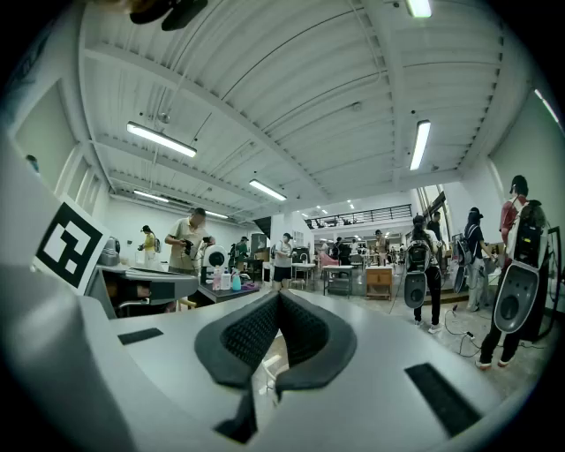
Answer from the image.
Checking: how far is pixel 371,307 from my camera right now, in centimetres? 202.4 centimetres
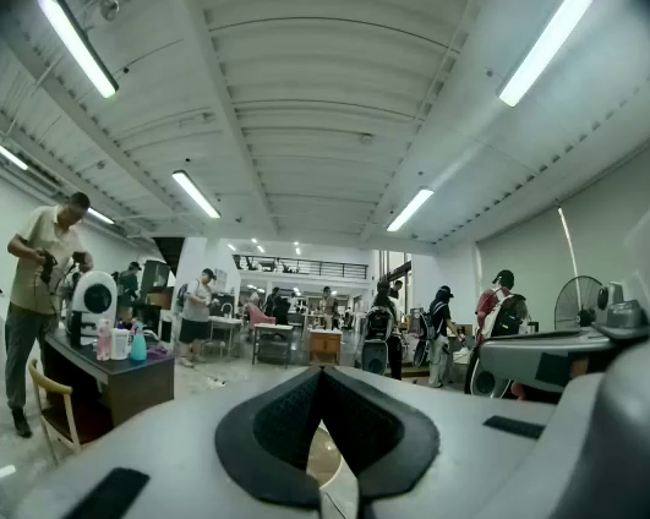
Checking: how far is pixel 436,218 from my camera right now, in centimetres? 310.0 centimetres
